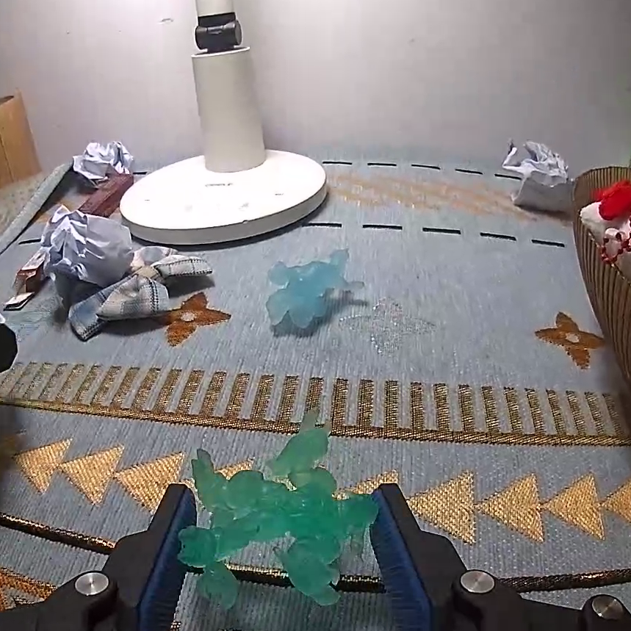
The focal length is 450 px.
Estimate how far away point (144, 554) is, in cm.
8.5
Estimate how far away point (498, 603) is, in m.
0.067
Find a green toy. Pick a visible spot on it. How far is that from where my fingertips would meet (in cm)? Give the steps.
Where the fingertips would meet: at (282, 505), depth ≈ 12.9 cm
Green toy: at (291, 500), depth ≈ 11.0 cm
Ahead = object depth − fingertip depth = 11.0 − 12.9 = -1.9 cm
Right of the fingertips ≈ 0.2 cm
Down from the fingertips ≈ -0.7 cm
Straight-line distance = √(ahead² + right² + down²) = √((-1.9)² + 0.2² + (-0.7)²) = 2.0 cm
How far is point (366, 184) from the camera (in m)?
0.333
